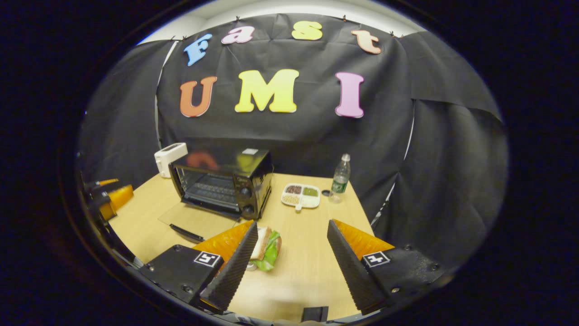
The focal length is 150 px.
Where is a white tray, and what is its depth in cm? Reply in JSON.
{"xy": [308, 202], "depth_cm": 54.2}
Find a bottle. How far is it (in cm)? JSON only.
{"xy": [342, 169], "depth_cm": 50.6}
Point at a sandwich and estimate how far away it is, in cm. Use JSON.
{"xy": [268, 245], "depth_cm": 27.8}
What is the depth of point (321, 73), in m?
0.61
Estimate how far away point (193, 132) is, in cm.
79.1
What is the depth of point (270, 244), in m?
0.28
